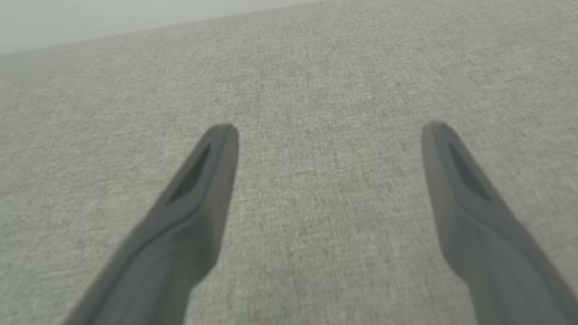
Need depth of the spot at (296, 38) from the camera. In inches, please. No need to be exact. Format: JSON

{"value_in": 11}

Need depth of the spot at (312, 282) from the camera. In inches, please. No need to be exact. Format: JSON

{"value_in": 6}

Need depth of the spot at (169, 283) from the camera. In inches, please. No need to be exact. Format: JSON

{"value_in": 3}

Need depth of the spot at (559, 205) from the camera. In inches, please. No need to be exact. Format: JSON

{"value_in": 6}

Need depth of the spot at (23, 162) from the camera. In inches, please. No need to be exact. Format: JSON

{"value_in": 9}

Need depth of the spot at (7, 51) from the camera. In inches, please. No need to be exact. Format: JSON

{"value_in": 21}

